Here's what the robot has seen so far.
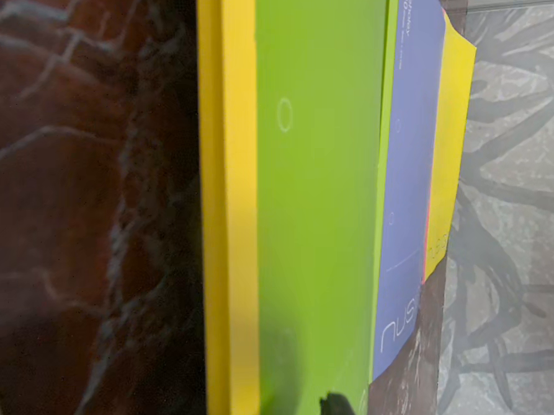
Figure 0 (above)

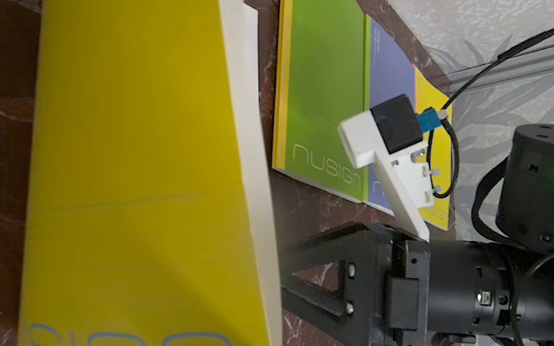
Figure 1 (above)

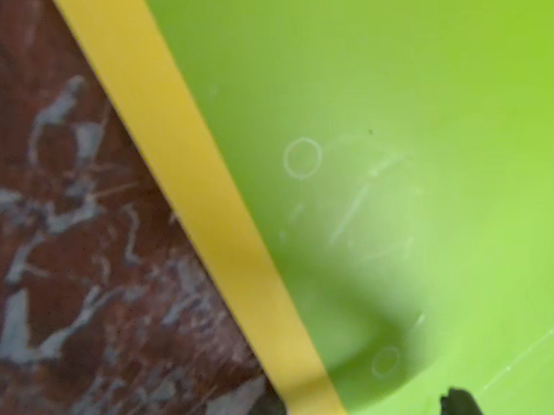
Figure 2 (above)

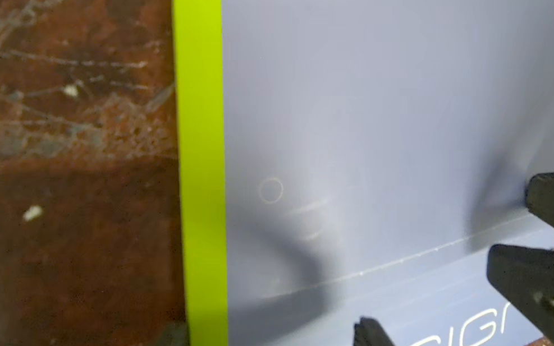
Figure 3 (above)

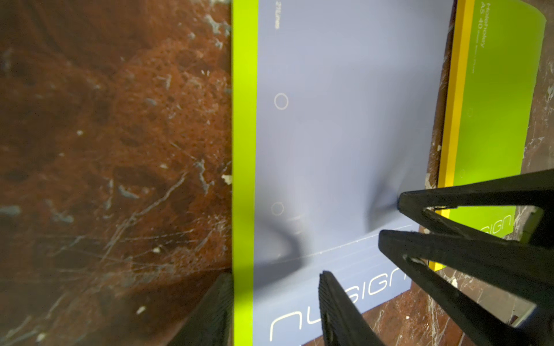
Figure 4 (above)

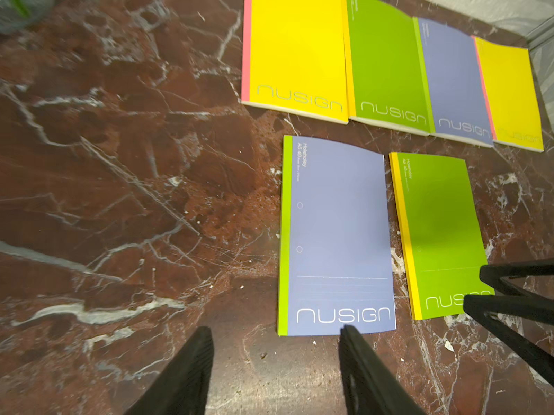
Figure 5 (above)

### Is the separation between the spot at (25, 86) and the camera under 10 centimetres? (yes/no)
No.

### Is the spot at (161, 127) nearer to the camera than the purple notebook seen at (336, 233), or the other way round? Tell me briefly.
Should be the spot at (161, 127).

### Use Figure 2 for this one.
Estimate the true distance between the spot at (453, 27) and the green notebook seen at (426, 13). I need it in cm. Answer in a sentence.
I'd say 0.7 centimetres.

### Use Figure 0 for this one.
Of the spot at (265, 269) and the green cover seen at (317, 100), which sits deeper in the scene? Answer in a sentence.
That would be the green cover seen at (317, 100).

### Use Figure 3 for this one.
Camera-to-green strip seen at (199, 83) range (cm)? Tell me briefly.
8.4 centimetres, roughly.

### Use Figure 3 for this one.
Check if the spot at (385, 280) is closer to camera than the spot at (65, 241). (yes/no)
No.

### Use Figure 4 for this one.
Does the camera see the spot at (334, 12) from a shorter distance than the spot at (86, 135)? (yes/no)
No.

